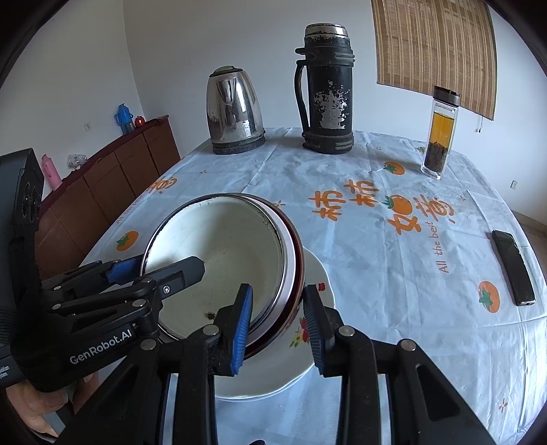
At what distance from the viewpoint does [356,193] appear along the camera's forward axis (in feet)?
1.14

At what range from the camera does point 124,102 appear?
1.60 metres

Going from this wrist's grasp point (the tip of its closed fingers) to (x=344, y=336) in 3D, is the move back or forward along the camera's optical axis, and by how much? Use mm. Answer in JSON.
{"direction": "back", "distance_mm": 55}

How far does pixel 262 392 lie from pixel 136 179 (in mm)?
2238

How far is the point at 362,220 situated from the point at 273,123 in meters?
1.72

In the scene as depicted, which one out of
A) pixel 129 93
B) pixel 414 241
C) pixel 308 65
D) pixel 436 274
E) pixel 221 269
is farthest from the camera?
pixel 129 93

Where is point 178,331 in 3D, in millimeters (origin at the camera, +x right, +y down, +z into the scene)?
(-66, 65, 121)

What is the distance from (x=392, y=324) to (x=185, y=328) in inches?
7.81

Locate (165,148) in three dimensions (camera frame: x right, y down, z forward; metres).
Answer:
(-1.256, -0.999, 2.022)

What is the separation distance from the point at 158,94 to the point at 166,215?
2323mm

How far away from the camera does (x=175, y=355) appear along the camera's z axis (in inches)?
2.62

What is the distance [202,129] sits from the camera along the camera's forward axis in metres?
1.94

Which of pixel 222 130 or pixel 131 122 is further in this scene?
pixel 131 122

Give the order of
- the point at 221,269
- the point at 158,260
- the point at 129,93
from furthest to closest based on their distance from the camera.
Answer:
the point at 129,93 → the point at 221,269 → the point at 158,260

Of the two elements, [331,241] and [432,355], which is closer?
[432,355]

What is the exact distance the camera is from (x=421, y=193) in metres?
0.34

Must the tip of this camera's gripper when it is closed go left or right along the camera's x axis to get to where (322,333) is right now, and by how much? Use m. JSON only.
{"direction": "right", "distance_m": 0.018}

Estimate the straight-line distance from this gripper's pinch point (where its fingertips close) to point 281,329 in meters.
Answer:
0.03

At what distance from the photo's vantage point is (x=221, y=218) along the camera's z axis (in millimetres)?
162

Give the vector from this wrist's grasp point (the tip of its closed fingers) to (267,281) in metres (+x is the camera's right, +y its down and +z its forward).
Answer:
(-0.007, -0.005, 0.016)

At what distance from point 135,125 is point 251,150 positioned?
84.72 inches

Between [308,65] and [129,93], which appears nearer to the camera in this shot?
[308,65]

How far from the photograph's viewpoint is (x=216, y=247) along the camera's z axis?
0.17 metres

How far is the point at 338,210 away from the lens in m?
0.32

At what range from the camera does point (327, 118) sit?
0.41 metres

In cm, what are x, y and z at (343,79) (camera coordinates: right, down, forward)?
(14.8, -34.0, 34.6)

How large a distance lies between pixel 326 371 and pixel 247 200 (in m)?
0.12
